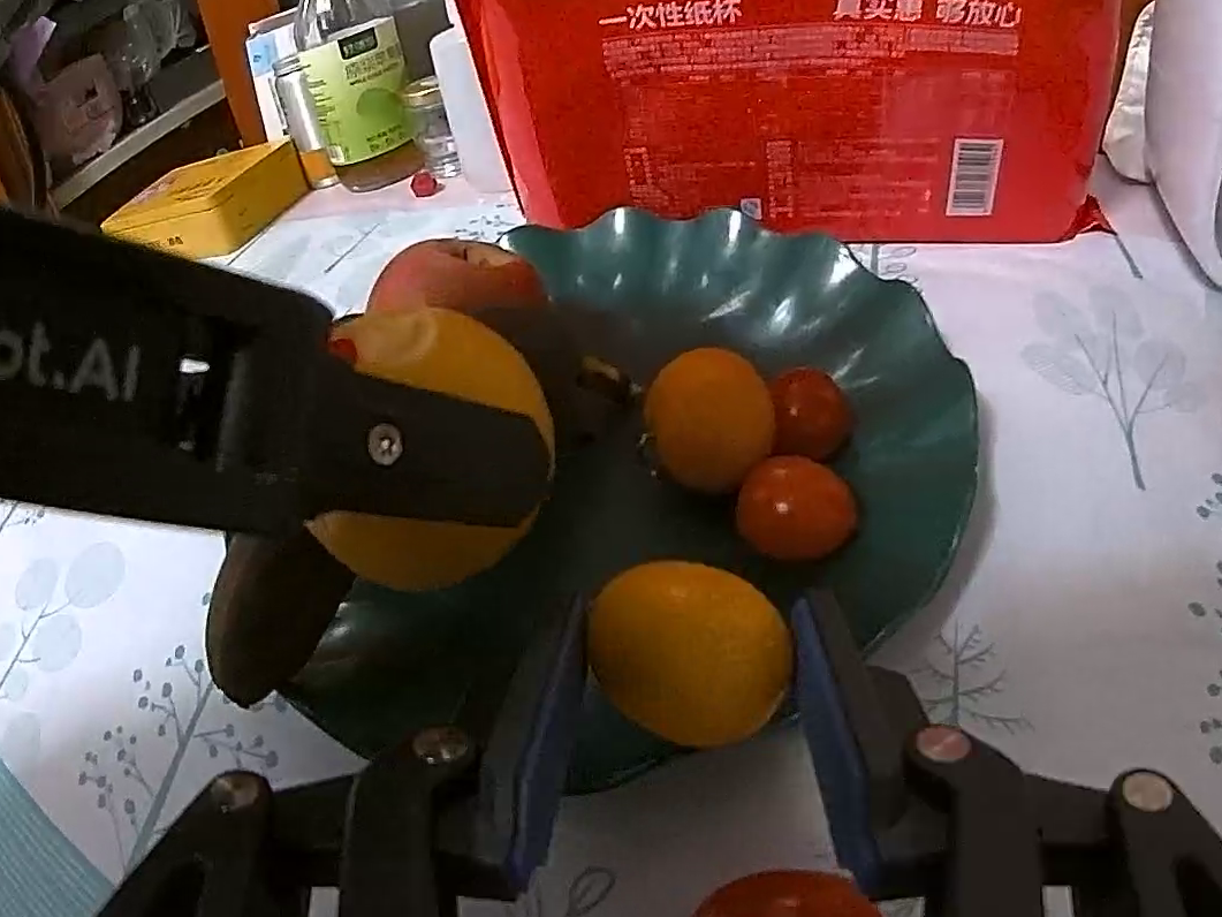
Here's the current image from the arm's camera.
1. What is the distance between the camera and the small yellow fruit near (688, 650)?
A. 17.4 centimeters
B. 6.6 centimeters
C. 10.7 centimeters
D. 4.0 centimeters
C. 10.7 centimeters
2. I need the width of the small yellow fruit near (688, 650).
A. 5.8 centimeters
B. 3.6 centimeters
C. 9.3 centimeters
B. 3.6 centimeters
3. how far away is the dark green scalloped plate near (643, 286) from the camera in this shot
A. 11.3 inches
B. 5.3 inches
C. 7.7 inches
A. 11.3 inches
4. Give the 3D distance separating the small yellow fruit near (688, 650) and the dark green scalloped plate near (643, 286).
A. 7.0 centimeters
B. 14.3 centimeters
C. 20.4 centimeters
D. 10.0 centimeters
C. 20.4 centimeters
